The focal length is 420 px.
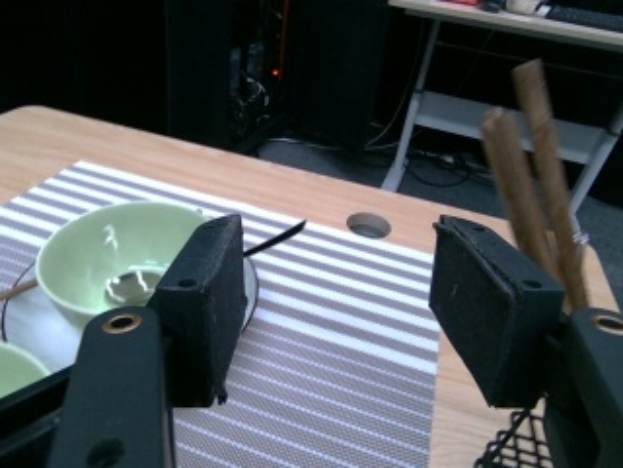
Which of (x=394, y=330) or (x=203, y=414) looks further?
(x=394, y=330)

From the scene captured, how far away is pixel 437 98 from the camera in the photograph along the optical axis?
69.11 inches

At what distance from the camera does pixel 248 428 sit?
0.271 meters

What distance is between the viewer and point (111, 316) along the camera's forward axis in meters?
0.069

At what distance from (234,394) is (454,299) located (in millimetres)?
234

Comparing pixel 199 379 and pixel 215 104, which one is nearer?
pixel 199 379

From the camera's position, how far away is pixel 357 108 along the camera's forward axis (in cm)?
170.8

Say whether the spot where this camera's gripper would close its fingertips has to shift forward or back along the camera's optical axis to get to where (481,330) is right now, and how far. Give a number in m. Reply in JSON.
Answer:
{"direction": "back", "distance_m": 0.031}

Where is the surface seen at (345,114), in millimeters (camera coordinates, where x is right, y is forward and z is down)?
(142, 1773, -501)

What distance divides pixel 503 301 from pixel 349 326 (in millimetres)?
281

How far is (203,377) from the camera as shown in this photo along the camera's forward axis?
0.247ft

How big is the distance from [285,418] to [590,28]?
4.647 ft

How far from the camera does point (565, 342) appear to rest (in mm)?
70

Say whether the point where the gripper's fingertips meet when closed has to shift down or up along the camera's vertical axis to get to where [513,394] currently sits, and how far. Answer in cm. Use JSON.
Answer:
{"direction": "down", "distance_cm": 2.3}

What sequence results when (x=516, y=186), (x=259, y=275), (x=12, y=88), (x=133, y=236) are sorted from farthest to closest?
(x=12, y=88) > (x=259, y=275) > (x=133, y=236) > (x=516, y=186)

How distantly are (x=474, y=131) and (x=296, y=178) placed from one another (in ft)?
4.808

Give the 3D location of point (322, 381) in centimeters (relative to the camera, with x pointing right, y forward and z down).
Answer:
(0.8, 30.5, 10.6)

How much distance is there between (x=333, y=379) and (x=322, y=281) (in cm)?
10.2

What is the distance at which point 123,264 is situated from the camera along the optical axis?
0.335m

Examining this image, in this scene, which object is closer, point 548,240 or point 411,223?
point 548,240

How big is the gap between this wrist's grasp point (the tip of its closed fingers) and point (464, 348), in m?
0.039

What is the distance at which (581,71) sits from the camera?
60.70 inches

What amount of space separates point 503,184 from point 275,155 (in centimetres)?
184.3

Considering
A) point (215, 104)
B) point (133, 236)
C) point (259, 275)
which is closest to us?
point (133, 236)

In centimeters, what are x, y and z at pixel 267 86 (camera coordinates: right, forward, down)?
(-20.2, 194.2, -67.6)

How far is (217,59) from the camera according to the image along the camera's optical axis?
1.487 meters

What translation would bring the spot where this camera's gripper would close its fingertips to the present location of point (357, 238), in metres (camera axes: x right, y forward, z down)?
(0.041, 0.335, -0.001)
